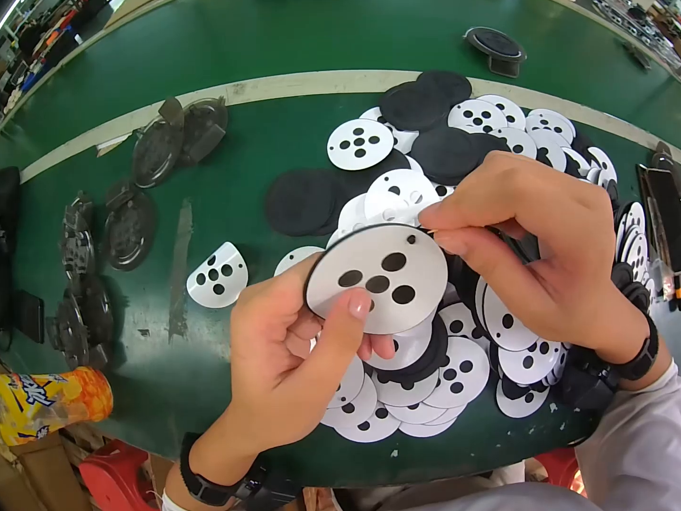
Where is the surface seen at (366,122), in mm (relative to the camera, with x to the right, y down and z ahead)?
(23, -130, 265)

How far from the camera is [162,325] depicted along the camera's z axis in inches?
9.70

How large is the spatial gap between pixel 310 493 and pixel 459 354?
49.0 cm

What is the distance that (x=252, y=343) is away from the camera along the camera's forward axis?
0.112 metres

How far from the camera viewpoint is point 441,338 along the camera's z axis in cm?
19.4

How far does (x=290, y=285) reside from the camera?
0.116 meters

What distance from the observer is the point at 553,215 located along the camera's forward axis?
74 mm

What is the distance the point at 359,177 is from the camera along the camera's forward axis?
0.255 metres

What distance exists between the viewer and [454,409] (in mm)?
208

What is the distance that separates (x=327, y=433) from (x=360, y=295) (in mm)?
166

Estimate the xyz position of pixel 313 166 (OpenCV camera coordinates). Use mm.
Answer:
(-26, -83, 265)

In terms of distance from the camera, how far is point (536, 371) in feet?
0.589

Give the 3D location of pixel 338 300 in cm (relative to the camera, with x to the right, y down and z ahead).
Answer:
(-0.1, 1.9, 12.3)

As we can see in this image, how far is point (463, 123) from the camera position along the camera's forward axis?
0.258 m

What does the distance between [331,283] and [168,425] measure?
0.871ft

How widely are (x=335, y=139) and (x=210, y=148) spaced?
0.128m
